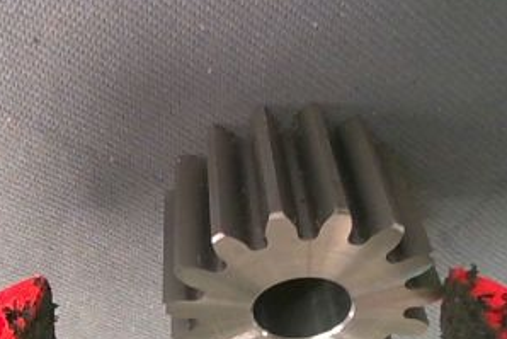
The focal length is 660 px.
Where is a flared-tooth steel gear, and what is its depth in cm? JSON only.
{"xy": [296, 256], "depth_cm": 9.1}
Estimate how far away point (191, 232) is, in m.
0.098
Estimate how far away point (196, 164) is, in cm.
11.0
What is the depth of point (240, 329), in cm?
10.1
